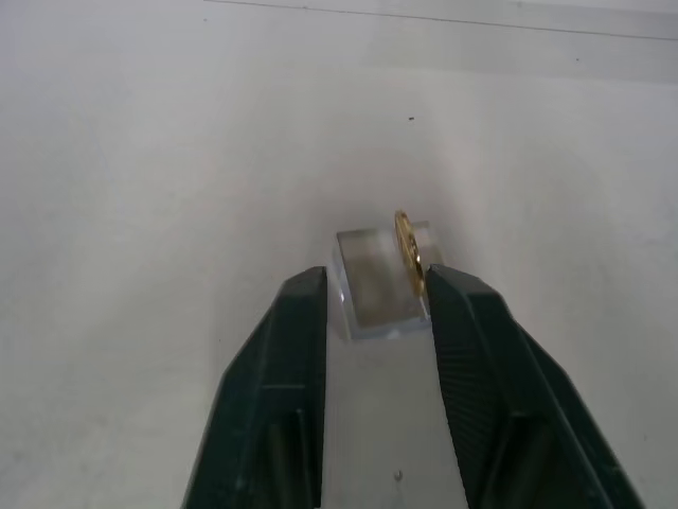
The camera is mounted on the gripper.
Judging by eye, the point at (x=460, y=256) is 14.0cm from the camera.
Depth comparison of the point at (x=304, y=211) and the point at (x=429, y=153): the farther is the point at (x=429, y=153).
The depth at the point at (x=219, y=100) is 16.6cm.
The 3D distance between the point at (x=429, y=153) and the point at (x=460, y=256) comes to 4.7cm.
The camera's distance to the point at (x=229, y=125) is greater than its distance to the point at (x=32, y=451) by 6.1cm.
From the viewpoint of this photo, the point at (x=386, y=16) is 21.0cm away.
Measured point to point, the point at (x=386, y=16) and the point at (x=229, y=125) are 10.9cm apart.
